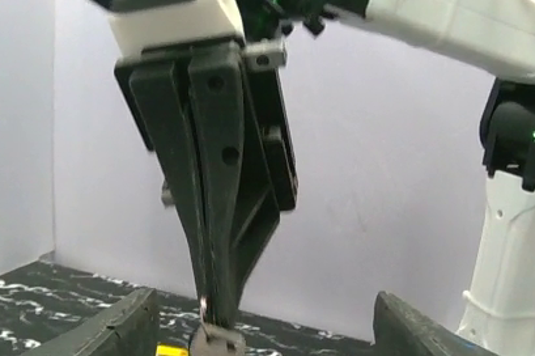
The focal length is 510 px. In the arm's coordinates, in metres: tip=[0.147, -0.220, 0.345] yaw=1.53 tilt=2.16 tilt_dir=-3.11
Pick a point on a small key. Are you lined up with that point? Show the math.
Small key: at (219, 350)
Where the gripper would land if lowered vertically: below the image
Error right in the image ≈ -0.017 m
Error up in the image ≈ 0.076 m
Image right, in the arm's axes = (cos(yaw), sin(yaw)) = (cos(1.53), sin(1.53)) = (0.041, 0.999)
Image up, in the arm's axes = (-sin(yaw), cos(yaw)) = (-0.999, 0.041)
Move = error right · image right + error up · image up = -0.017 · (0.041, 0.999) + 0.076 · (-0.999, 0.041) = (-0.077, -0.014) m
New position = tip + move = (0.147, -0.220) + (-0.077, -0.014) = (0.070, -0.234) m
Length of the move = √((-0.077)² + (-0.014)²) = 0.078 m
Lined up (within 0.02 m)? 0.078 ≥ 0.02, so no
